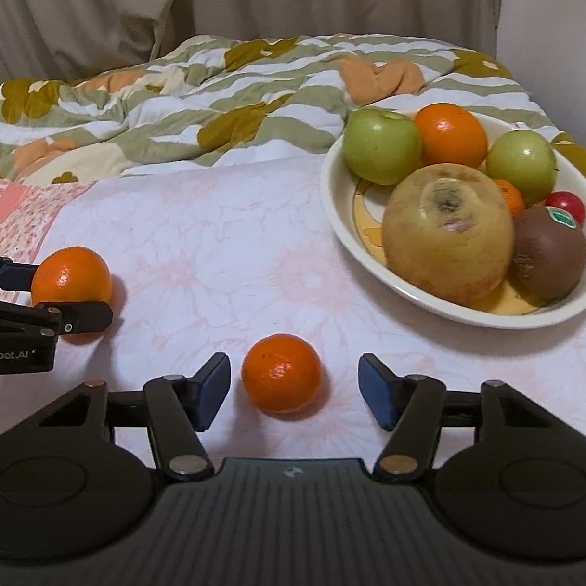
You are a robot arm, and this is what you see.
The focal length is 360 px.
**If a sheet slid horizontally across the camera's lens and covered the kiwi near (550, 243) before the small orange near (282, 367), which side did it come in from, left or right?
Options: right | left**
right

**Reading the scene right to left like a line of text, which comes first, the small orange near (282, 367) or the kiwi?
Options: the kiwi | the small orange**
the kiwi

